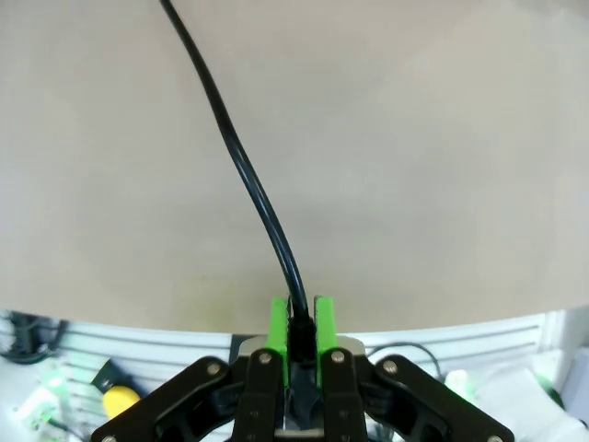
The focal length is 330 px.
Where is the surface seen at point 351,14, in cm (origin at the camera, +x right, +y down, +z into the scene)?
(4.7, -18.0, 23.7)

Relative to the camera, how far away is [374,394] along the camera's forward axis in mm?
97

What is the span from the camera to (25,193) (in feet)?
0.811

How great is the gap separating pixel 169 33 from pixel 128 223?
16.5 cm

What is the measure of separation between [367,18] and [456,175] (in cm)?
15.1

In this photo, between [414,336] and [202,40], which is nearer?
[202,40]

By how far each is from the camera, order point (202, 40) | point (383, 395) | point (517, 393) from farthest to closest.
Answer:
1. point (517, 393)
2. point (202, 40)
3. point (383, 395)

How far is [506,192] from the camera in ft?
0.830

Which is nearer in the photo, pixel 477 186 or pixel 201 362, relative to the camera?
pixel 201 362

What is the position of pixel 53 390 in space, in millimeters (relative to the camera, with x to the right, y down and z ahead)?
(-399, 268, 401)

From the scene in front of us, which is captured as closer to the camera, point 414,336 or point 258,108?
point 258,108

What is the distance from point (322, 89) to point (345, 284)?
0.153m

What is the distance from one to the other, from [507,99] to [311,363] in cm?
28.0

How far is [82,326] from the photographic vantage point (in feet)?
1.310

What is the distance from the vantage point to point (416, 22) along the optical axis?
238 millimetres

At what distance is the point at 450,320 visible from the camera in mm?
263

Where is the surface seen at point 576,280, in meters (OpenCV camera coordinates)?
(0.304, 0.055, 0.263)

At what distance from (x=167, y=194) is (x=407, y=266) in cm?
19.9

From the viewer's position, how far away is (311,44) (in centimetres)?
23.9

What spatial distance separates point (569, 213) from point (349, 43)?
0.889 feet

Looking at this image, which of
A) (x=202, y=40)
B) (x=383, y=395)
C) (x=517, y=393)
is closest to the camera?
(x=383, y=395)

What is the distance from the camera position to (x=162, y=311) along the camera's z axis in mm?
258

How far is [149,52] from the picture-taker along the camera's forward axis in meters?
0.238
